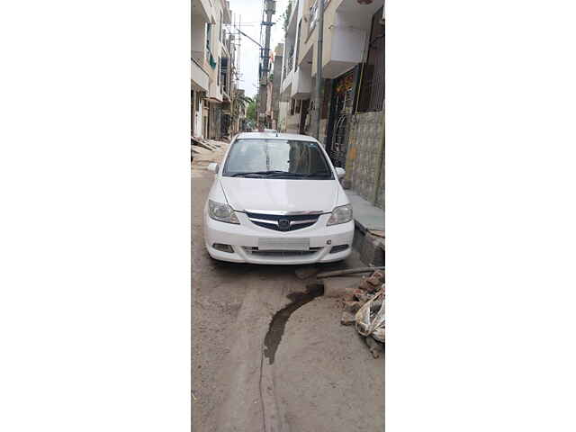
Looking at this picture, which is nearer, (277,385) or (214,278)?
(277,385)

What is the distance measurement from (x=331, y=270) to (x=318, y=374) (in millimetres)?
1732

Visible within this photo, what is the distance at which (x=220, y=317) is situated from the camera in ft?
9.74

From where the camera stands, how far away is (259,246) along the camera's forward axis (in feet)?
11.2

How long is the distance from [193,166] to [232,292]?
35.2 feet

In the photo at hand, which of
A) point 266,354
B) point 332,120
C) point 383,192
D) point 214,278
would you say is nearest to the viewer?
point 266,354

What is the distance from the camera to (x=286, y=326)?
9.58 ft

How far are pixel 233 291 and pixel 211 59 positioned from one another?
65.8 feet

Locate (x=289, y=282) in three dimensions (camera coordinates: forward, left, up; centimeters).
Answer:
(368, -1, -69)

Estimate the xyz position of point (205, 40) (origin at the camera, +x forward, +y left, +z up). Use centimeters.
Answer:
(1614, 377, 806)

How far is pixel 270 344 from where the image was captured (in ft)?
8.69

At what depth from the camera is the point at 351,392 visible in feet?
6.95

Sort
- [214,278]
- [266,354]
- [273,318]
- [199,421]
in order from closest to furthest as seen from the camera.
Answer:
[199,421] < [266,354] < [273,318] < [214,278]

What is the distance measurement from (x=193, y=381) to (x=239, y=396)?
33cm

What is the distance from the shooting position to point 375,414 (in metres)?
1.99

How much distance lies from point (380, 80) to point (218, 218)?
5.55 metres

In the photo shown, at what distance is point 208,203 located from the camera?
12.2ft

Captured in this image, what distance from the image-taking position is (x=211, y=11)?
1584 centimetres

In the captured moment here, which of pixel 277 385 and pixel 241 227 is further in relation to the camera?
pixel 241 227

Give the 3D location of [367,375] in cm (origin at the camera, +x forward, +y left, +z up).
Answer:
(227, -51, -103)

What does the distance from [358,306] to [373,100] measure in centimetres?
613

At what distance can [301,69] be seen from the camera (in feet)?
48.8

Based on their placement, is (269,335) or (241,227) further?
(241,227)
